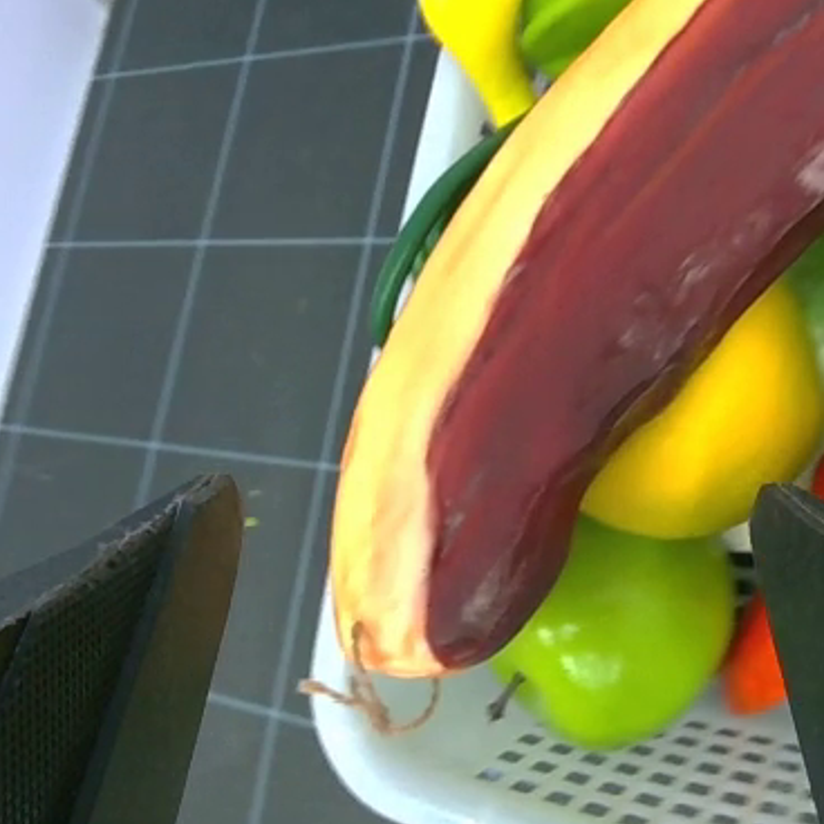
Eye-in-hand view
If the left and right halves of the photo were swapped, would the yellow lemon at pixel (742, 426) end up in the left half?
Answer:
yes
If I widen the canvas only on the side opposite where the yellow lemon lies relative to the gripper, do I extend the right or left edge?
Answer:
left
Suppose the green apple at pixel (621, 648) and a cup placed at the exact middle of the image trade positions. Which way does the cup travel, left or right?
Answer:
right
